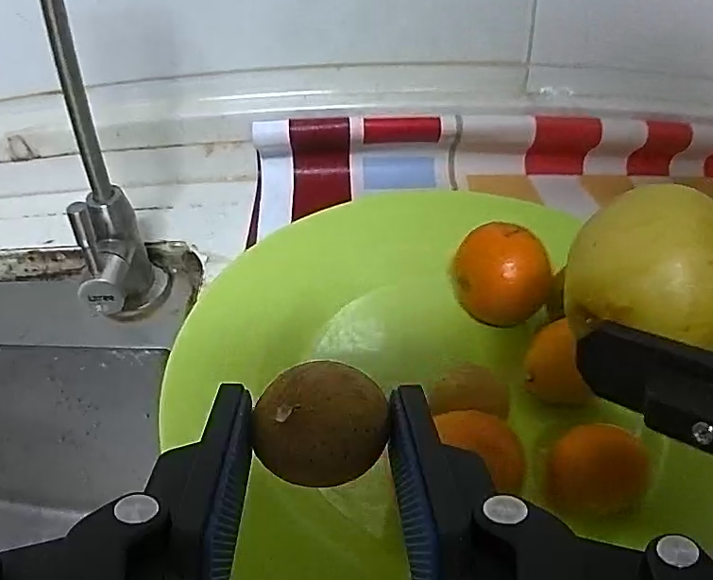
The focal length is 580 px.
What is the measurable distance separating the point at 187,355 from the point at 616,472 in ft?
0.50

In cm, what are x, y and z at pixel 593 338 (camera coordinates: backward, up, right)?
(-11.8, -1.1, 5.1)

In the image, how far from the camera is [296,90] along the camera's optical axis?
1.009ft

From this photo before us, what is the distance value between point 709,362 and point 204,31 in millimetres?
283

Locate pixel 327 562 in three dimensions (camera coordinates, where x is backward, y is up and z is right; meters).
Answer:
(-0.160, -0.082, -0.008)

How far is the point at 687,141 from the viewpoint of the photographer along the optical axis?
30.8cm

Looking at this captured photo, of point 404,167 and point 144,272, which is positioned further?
point 404,167

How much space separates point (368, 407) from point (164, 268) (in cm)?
20.8

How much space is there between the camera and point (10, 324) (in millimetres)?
267

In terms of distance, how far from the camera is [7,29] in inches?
10.41

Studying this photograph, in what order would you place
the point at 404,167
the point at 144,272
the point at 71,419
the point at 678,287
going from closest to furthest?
the point at 678,287
the point at 71,419
the point at 144,272
the point at 404,167

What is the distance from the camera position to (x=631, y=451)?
166mm

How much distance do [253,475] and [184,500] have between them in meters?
0.10

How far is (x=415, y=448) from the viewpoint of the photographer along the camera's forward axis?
0.10m

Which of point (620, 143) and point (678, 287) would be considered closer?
point (678, 287)

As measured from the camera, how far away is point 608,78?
312 mm

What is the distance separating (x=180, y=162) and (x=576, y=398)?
245 millimetres

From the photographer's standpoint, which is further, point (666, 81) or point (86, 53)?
point (666, 81)

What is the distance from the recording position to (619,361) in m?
0.11

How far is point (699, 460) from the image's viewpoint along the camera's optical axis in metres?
0.18

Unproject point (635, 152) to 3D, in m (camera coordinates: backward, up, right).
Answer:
(-0.321, 0.081, 0.172)

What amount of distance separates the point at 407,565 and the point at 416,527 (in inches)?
3.51

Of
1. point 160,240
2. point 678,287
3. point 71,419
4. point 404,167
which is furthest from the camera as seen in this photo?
point 404,167
